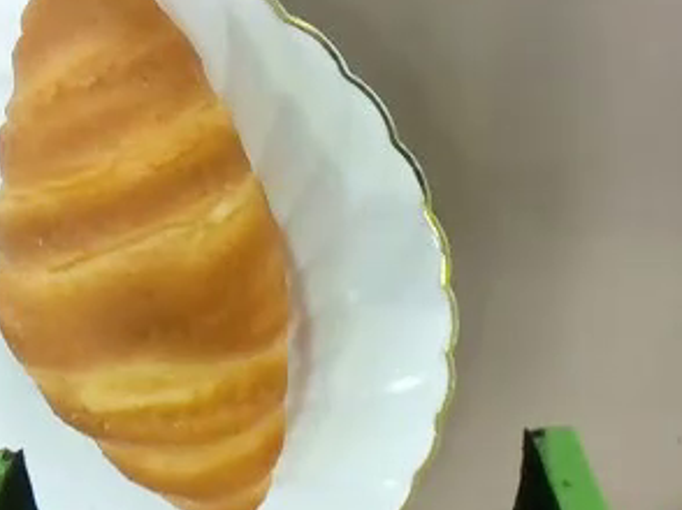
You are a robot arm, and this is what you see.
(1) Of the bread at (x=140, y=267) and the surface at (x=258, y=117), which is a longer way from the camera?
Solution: The surface at (x=258, y=117).
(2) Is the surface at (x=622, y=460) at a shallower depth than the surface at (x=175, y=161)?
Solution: No.
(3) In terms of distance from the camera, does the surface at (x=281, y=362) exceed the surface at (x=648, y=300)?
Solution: No.
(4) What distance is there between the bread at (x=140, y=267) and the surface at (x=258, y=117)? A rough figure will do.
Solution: Around 5 centimeters.
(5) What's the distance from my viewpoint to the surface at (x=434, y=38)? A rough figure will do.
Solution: Around 20 centimeters.
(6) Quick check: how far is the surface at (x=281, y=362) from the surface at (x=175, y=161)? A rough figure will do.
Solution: Around 5 centimeters.
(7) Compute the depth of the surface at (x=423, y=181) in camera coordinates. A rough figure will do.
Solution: Around 20 centimeters.
